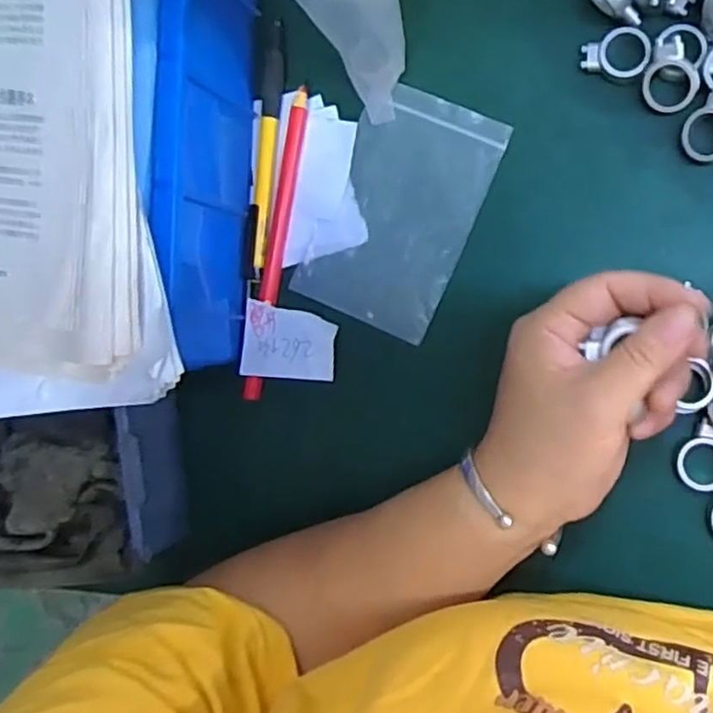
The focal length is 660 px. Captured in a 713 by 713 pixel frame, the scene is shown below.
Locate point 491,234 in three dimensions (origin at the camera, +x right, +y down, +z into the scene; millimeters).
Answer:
(75, -65, 336)

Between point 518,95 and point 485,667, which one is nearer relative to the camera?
point 485,667

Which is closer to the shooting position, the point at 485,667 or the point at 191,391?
the point at 485,667

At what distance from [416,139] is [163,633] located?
0.814 ft

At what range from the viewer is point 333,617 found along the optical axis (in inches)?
11.51

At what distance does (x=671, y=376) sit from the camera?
24.4cm

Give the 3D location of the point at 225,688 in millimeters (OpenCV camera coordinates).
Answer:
(-41, 117, 259)

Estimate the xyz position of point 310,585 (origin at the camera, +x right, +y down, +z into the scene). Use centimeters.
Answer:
(-1.4, 9.8, 30.5)

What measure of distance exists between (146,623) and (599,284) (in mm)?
213

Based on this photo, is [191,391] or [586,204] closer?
[586,204]

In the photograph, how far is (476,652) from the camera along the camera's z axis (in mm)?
243

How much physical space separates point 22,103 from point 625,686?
317 millimetres

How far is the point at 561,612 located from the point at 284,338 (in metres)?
0.195

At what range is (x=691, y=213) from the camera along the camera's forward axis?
0.294 metres

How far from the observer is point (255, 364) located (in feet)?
1.230

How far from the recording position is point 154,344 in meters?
0.290

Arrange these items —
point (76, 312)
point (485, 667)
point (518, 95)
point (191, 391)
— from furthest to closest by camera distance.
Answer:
point (191, 391) → point (518, 95) → point (76, 312) → point (485, 667)

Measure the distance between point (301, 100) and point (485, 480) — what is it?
22.3 centimetres

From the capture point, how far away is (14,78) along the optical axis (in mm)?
285

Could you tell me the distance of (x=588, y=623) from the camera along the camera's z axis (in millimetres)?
254

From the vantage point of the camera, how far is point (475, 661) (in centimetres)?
23.9

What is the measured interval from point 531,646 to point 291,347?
19.2cm

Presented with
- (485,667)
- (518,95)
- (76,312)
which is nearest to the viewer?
(485,667)
